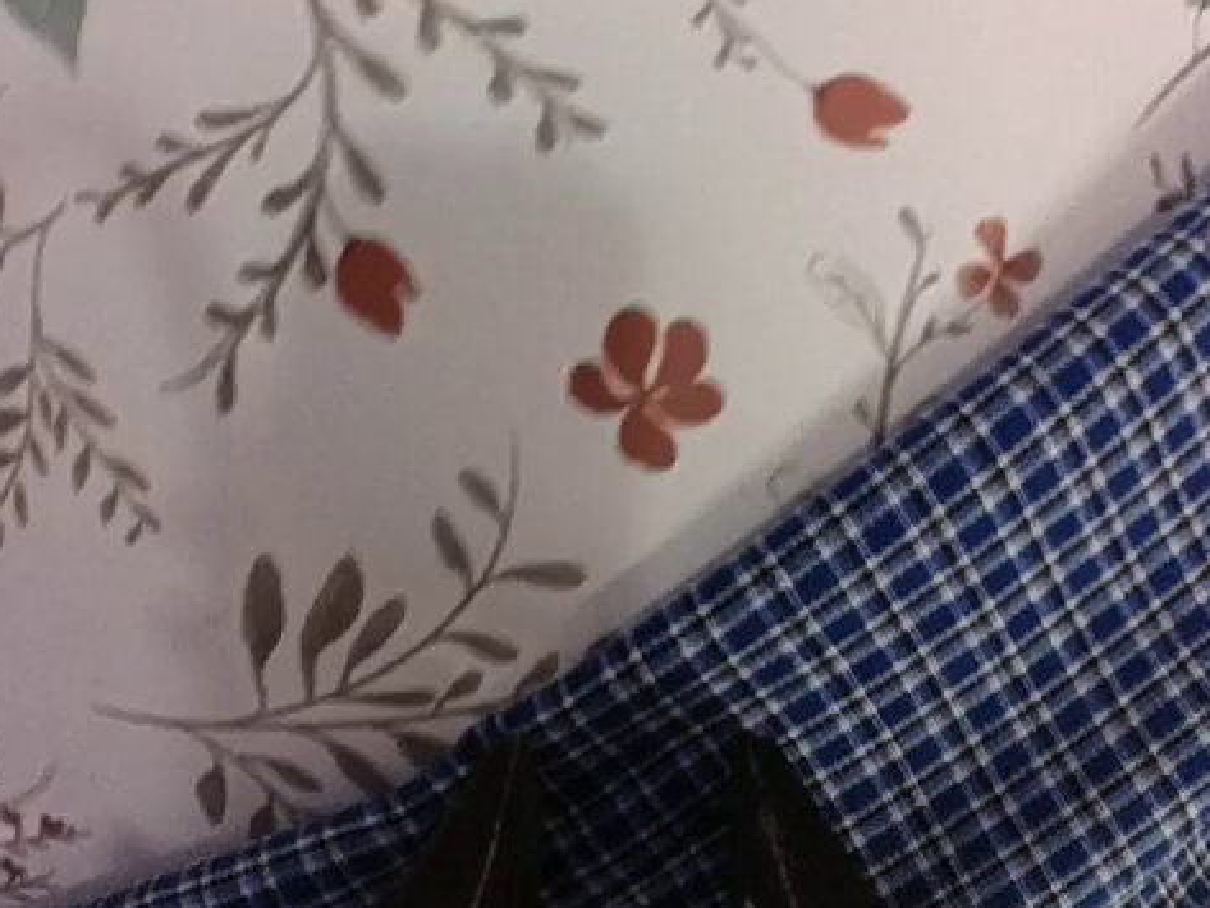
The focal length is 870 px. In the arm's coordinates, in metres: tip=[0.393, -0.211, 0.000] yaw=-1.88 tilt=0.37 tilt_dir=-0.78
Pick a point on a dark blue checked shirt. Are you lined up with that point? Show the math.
Dark blue checked shirt: at (1103, 656)
Where the gripper would land: (634, 771)
Offset right in the image: about 0.053 m
Offset up in the image: about 0.015 m
Image right, in the arm's axes = (cos(yaw), sin(yaw)) = (cos(-1.88), sin(-1.88)) = (-0.304, -0.953)
Image up, in the arm's axes = (-sin(yaw), cos(yaw)) = (0.953, -0.304)
Move = offset right * image right + offset up * image up = 0.053 * (-0.304, -0.953) + 0.015 * (0.953, -0.304) = (-0.002, -0.055) m
Target = tip + move = (0.393, -0.211) + (-0.002, -0.055) = (0.391, -0.266) m
Length of the move = sqrt((-0.002)^2 + (-0.055)^2) = 0.055 m
Lined up (within 0.02 m)? 0.055 >= 0.02, so no
